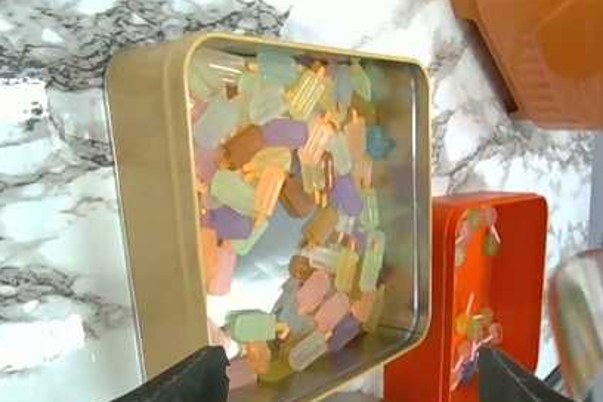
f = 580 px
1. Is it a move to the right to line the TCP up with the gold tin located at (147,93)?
no
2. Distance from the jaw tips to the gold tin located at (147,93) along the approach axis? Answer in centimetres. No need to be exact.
13 cm
